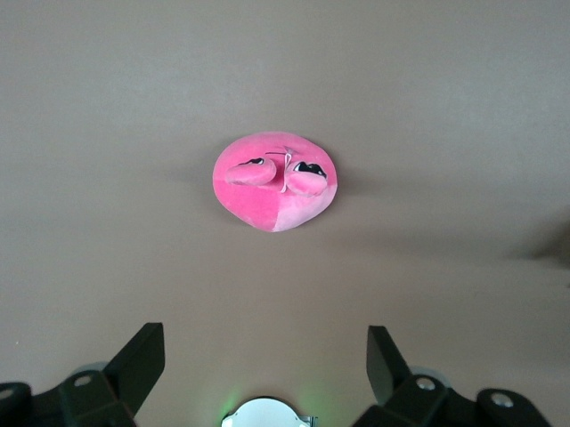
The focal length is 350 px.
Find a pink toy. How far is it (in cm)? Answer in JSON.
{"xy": [273, 177], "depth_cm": 41.9}
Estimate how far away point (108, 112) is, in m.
0.577
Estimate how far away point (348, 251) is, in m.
0.613
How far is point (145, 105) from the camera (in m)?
0.571
